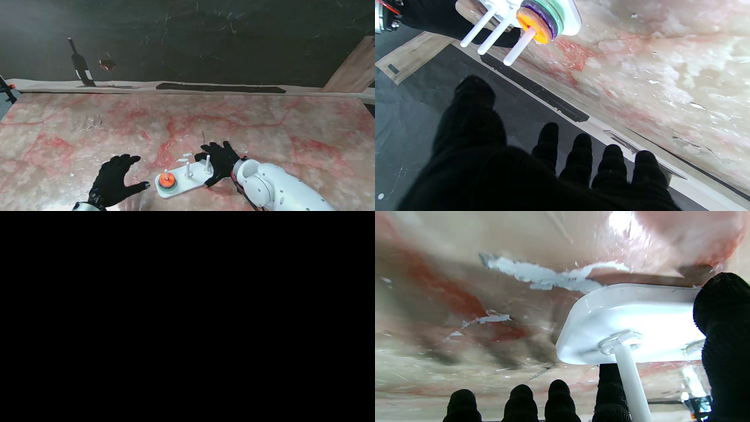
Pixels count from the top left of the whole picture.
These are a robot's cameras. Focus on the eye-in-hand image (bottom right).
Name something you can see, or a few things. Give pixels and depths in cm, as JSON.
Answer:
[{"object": "rod", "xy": [632, 391], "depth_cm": 9.7}]

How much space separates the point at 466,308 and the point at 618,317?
72mm

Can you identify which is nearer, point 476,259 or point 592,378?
point 476,259

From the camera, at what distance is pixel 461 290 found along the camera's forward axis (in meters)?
0.077

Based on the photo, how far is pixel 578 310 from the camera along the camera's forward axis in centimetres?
9.0

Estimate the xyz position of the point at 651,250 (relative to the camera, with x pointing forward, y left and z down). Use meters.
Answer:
(0.070, -0.033, -0.025)

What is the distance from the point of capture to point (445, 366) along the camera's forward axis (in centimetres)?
15.3

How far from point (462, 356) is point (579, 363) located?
8.8cm

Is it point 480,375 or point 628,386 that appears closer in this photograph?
point 628,386

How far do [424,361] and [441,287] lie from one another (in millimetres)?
96

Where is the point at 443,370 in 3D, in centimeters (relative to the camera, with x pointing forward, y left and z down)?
(16.1, 10.4, 4.7)

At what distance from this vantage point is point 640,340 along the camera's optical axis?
11.0cm

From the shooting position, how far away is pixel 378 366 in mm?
138

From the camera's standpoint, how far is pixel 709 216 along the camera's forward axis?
6.0cm

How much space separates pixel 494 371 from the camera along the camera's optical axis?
181 mm

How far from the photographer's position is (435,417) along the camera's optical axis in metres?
0.346

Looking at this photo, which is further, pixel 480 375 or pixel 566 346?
pixel 480 375
